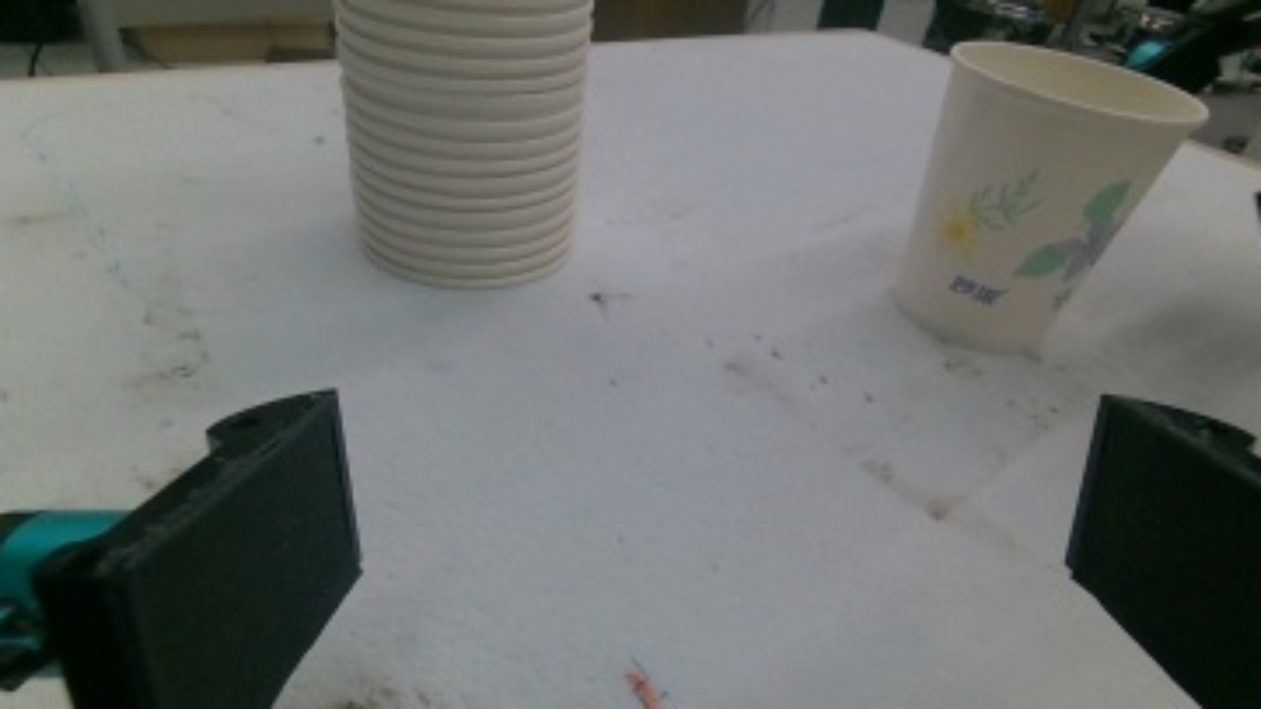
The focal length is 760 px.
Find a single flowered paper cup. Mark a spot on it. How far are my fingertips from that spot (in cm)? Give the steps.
Where the fingertips would meet: pixel (707, 462), depth ≈ 11.4 cm
Single flowered paper cup: pixel (1049, 193), depth ≈ 21.8 cm
Forward = object depth - fingertip depth = 21.8 - 11.4 = 10.4 cm
Right of the fingertips ≈ 10.8 cm
Down from the fingertips ≈ -7.1 cm
Total distance = √(forward² + right² + down²) = √(10.4² + 10.8² + (-7.1)²) = 16.6 cm
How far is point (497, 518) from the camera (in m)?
0.167
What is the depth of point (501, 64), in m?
0.200
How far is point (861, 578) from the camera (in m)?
0.168
